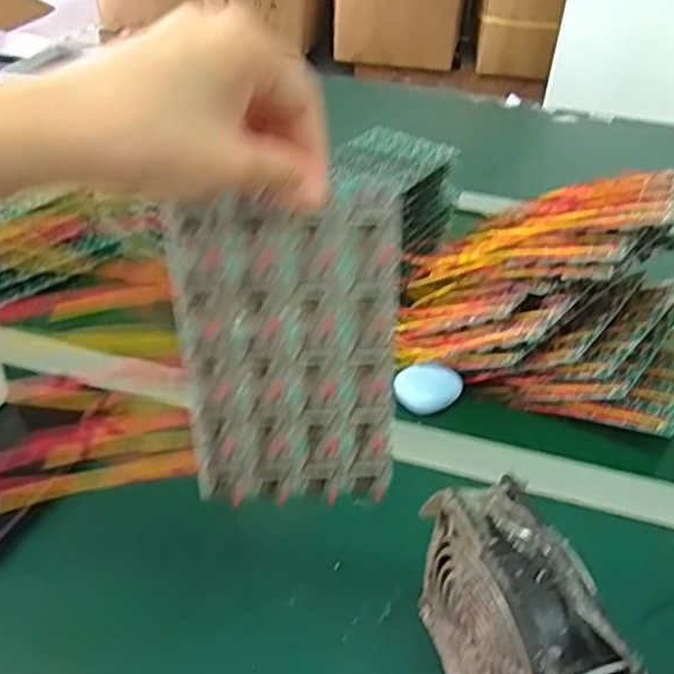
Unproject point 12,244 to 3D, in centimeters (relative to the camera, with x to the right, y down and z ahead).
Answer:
(-32.3, -9.2, 70.2)

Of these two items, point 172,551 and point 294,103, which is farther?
point 172,551

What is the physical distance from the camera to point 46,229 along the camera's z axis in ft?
2.38

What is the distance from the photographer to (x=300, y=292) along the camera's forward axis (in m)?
0.32

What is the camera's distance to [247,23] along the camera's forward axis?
0.25m

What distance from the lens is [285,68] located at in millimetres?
269

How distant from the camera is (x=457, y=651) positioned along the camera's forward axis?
390 millimetres

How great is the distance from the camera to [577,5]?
2401 millimetres

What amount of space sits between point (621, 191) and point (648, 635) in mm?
409

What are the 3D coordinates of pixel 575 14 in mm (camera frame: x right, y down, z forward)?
(825, -1117, 2403)

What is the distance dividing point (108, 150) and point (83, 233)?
0.55 m

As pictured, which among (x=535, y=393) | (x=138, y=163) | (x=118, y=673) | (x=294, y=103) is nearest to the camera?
(x=138, y=163)

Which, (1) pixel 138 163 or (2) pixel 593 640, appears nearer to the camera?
(1) pixel 138 163

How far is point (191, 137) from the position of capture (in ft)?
0.80

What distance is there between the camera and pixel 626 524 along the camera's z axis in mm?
507

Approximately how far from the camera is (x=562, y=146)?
122.1 centimetres

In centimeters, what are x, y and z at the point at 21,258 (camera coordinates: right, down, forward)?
(-31.7, -7.9, 70.9)

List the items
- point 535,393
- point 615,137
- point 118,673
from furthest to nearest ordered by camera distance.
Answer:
point 615,137 → point 535,393 → point 118,673

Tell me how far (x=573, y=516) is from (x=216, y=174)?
38.6 centimetres

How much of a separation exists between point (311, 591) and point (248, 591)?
0.04m

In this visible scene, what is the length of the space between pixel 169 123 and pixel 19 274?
1.778 ft

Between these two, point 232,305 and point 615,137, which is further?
point 615,137

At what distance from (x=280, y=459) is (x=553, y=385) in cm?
29.7
